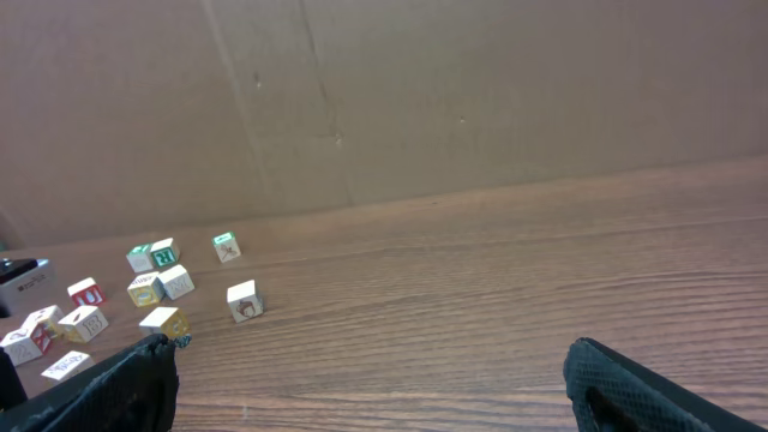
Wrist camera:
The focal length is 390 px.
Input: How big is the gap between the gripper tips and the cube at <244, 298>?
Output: 358 mm.
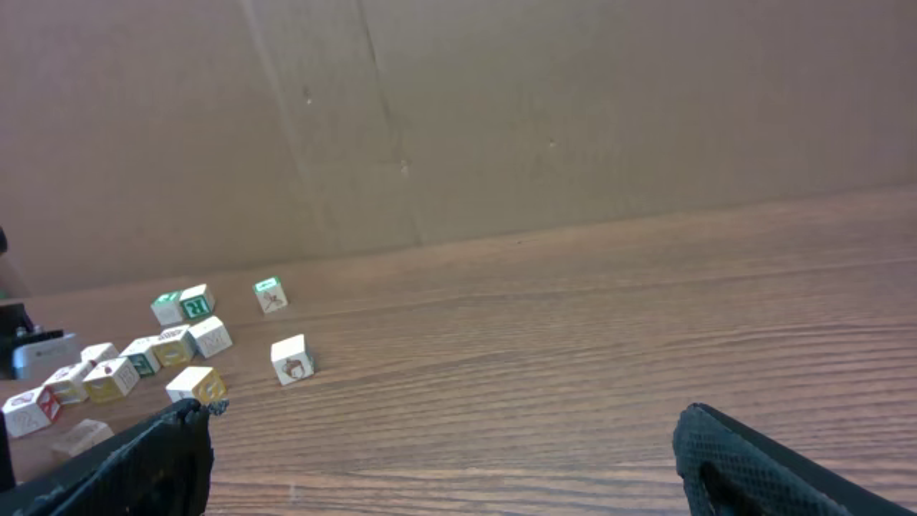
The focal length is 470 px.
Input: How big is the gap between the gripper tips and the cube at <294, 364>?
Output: 363 mm.
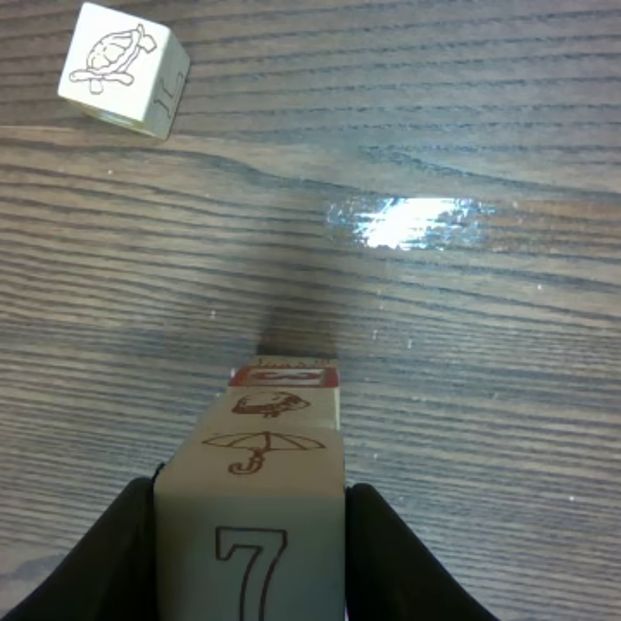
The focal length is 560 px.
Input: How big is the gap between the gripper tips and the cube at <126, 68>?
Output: 144 mm.
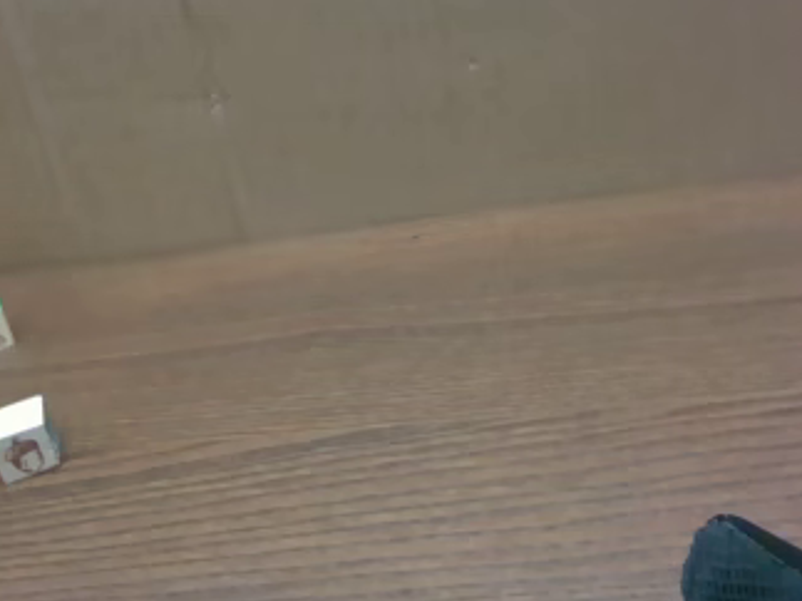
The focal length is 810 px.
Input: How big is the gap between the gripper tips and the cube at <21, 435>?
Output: 358 mm.
